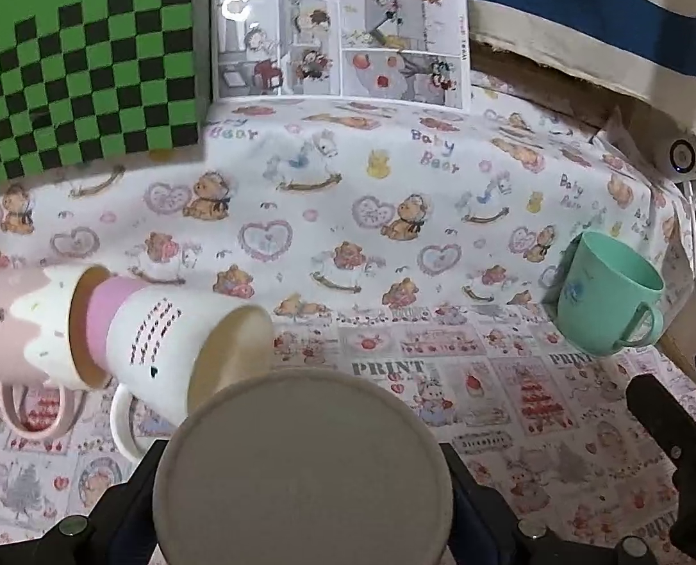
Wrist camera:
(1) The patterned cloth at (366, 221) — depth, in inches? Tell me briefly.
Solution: I'd estimate 10 inches.
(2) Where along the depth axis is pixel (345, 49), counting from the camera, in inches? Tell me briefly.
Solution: About 11 inches from the camera.
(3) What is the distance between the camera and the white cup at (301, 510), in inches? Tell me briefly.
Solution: I'd say 3 inches.
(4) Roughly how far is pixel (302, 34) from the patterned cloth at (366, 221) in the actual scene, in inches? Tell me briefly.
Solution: Somewhere around 7 inches.
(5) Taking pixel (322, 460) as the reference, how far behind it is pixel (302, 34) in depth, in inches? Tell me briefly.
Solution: Around 7 inches, I think.
